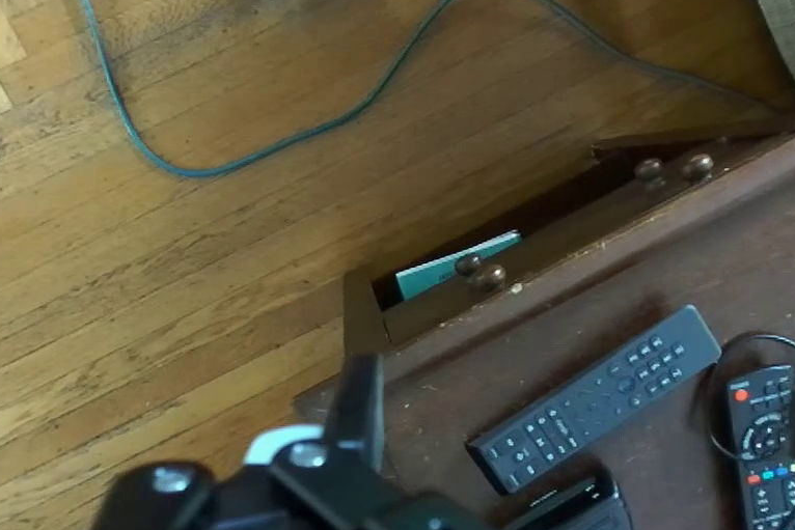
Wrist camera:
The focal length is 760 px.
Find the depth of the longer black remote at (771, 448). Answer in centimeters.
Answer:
53.2cm
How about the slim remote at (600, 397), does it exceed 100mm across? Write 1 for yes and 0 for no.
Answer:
0
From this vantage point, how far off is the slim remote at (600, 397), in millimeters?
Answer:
513mm
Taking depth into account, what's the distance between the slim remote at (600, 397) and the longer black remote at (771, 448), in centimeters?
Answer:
13.1cm
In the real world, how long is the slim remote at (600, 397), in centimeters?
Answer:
17.9cm
